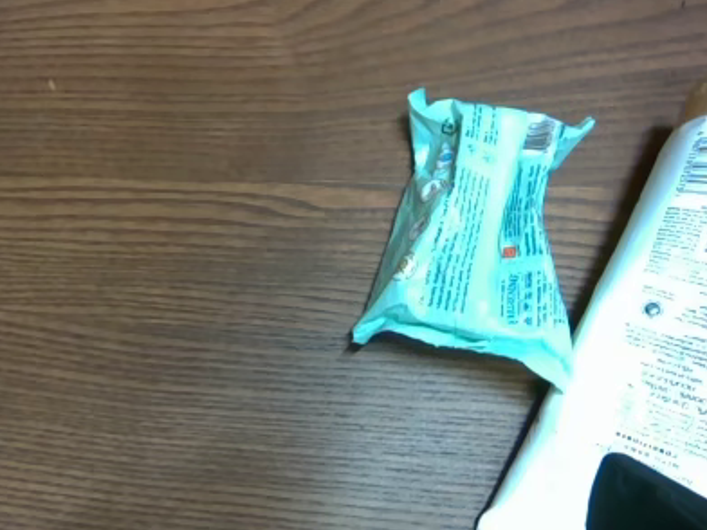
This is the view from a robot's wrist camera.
Find the distance between the surface at (x=341, y=301) and the camera. Report lengths in millimetres.

254 millimeters or so.

In three-dimensional space, how far apart are the surface at (x=91, y=62) and the surface at (x=570, y=92)? Report lengths in millimetres.

approx 243 millimeters

How long would a straight line from the surface at (x=170, y=325) to the surface at (x=341, y=301) be? Report lengths in millimetres.

Around 75 millimeters.

distance from camera to the surface at (x=137, y=20)? Report lengths in millimetres.

I'd say 307 millimeters.

Give the 3D distance separating the surface at (x=137, y=204) and the surface at (x=262, y=103). Report lengths in millimetres.

Somewhere around 80 millimeters.

From where this photo was taken, how far away is the surface at (x=262, y=103)? Report lengths in millimetres.

Estimated at 291 millimeters.

please estimate depth for the surface at (x=91, y=62)
Report lengths in millimetres.

It's roughly 295 millimeters from the lens.

If you measured from the camera, would the surface at (x=170, y=325) or the surface at (x=570, y=92) be closer?

The surface at (x=170, y=325) is nearer the lens.

